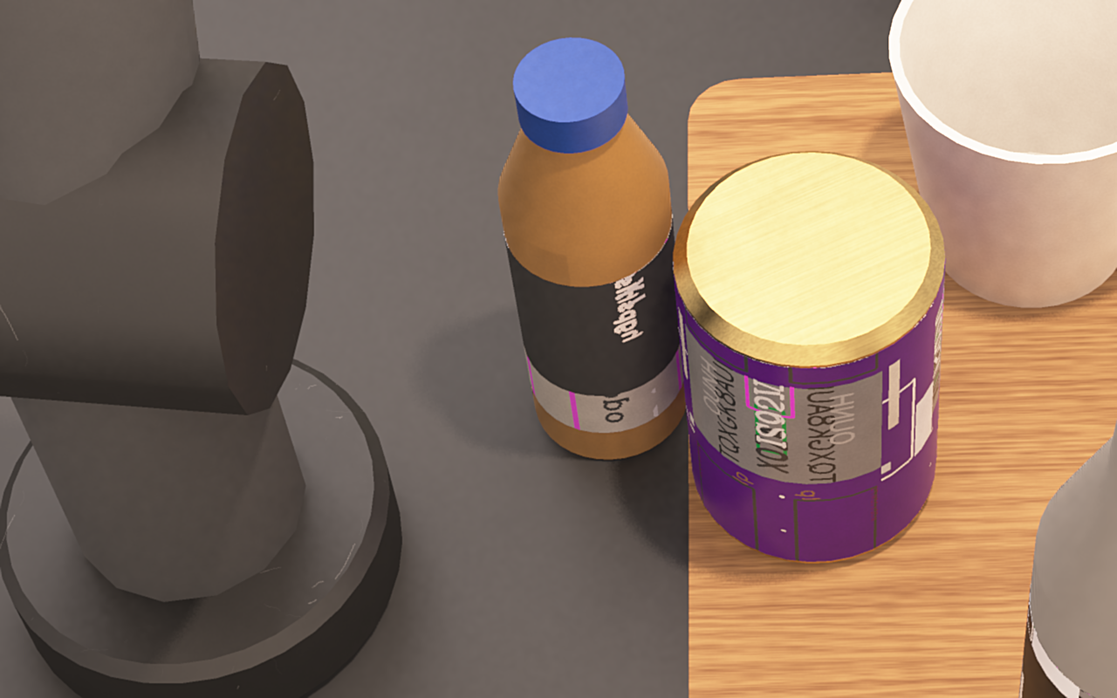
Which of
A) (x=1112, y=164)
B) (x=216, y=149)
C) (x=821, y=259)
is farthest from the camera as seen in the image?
(x=1112, y=164)

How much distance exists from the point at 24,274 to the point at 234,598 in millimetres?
159

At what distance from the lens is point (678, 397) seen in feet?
2.645

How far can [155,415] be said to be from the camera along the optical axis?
2.239 ft

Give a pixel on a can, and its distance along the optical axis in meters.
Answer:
[811,352], 0.694 meters

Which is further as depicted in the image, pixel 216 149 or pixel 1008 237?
pixel 1008 237

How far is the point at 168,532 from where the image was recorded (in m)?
0.726

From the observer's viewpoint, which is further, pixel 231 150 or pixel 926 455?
pixel 926 455

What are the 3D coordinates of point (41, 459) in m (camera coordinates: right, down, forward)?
(-0.143, 0.030, 0.723)

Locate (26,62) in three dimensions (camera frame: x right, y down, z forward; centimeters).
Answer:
(-12.2, -6.6, 60.3)

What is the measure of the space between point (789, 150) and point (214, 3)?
0.219m

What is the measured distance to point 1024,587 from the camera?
77.1 centimetres

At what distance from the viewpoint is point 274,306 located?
0.672m

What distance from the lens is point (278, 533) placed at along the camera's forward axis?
757mm

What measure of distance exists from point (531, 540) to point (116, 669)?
132 millimetres

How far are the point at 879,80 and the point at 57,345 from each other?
0.354m

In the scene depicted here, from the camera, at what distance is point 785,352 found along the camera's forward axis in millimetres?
695

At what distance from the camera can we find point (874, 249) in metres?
0.710
